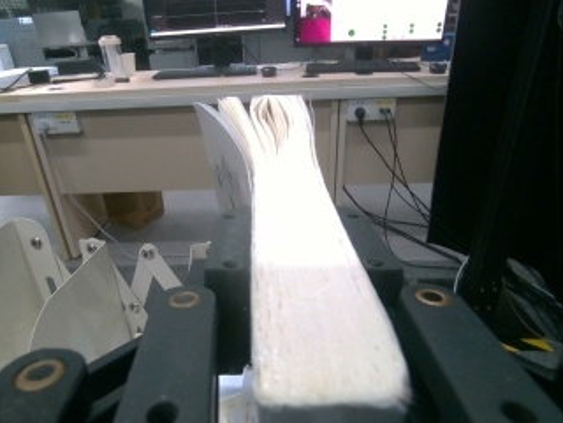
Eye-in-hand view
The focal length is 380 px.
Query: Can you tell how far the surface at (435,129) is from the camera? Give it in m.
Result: 1.434 meters.
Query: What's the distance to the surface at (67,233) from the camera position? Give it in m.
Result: 1.605 meters.
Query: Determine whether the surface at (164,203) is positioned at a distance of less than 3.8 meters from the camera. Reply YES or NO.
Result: YES.
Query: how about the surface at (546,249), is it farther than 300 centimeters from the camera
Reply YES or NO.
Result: NO.
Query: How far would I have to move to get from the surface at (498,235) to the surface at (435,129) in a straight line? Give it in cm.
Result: 43.8 centimeters.
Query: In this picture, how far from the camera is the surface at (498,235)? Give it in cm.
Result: 123.3 centimeters.
